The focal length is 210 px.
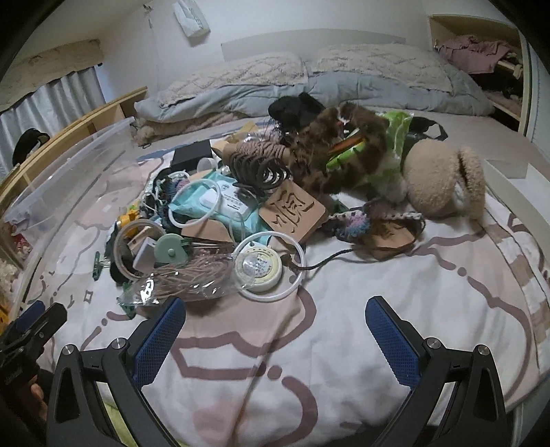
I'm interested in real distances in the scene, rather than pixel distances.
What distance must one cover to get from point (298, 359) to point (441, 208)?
0.784 ft

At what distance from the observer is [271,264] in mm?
224

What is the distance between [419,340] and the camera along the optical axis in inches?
2.51

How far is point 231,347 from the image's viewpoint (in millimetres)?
173

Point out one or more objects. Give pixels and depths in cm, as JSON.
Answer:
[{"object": "round white tape measure", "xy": [258, 266], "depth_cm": 22.3}, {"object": "beige plush toy", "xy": [443, 179], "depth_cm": 18.9}, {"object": "carved wooden tile", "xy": [292, 210], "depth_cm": 25.7}]

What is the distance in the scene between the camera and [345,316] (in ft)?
0.57

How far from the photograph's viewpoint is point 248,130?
0.48 m

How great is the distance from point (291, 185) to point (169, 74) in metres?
1.35

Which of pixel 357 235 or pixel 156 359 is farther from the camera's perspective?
pixel 357 235

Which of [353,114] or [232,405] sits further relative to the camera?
[353,114]

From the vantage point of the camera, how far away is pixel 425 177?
0.713ft

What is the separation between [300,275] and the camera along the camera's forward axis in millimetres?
220

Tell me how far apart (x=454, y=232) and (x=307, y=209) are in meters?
0.20

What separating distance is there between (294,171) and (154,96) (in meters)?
0.98

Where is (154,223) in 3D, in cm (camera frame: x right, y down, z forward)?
(-17.2, -1.8, 26.3)

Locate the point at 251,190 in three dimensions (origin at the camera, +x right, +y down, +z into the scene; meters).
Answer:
(-0.038, -0.066, 0.300)

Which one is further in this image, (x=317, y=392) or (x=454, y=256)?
(x=454, y=256)

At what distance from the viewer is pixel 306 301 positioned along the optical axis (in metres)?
0.20
